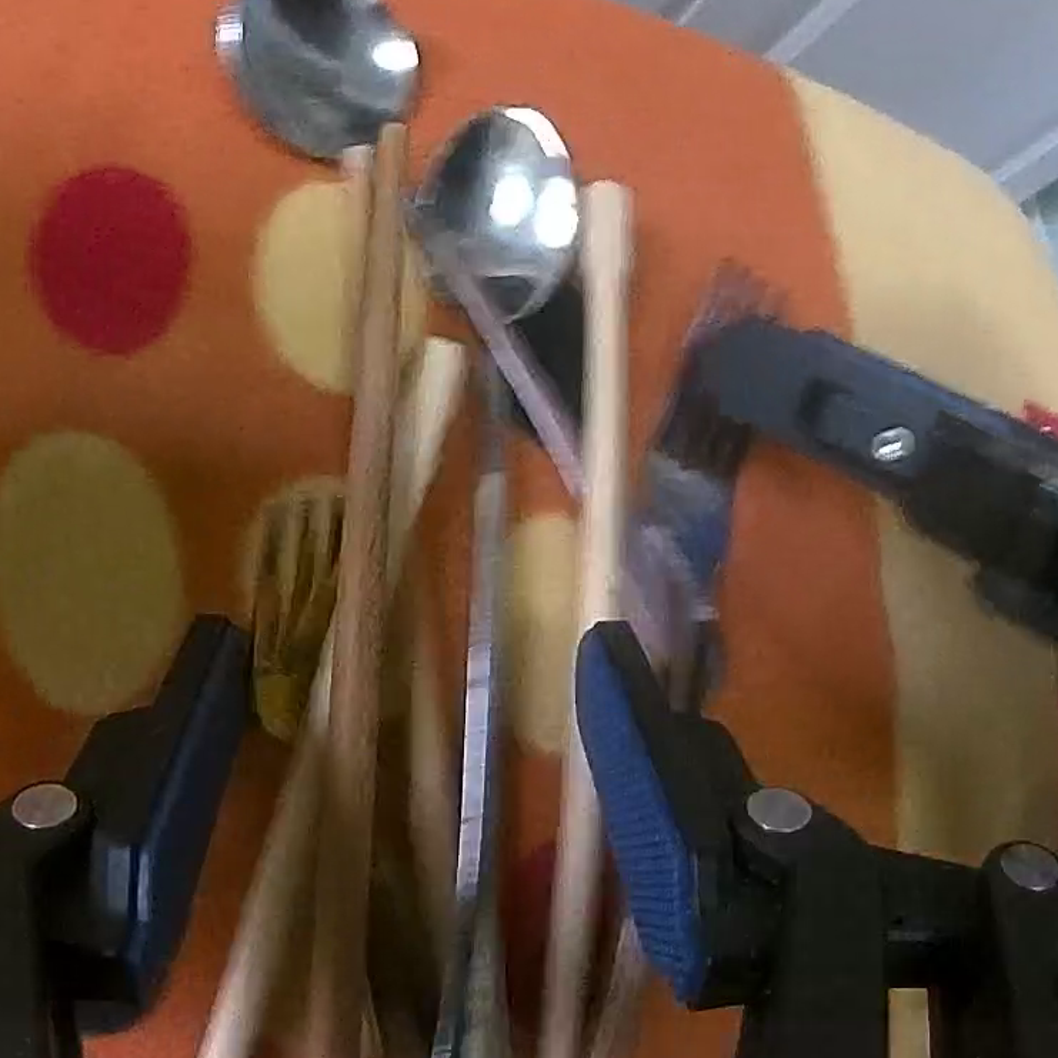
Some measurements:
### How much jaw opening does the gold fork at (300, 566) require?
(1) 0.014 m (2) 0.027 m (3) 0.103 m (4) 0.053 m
1

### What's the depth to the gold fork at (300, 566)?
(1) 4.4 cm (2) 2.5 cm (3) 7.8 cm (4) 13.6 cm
4

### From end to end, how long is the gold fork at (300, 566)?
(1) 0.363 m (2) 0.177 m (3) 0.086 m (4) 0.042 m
4

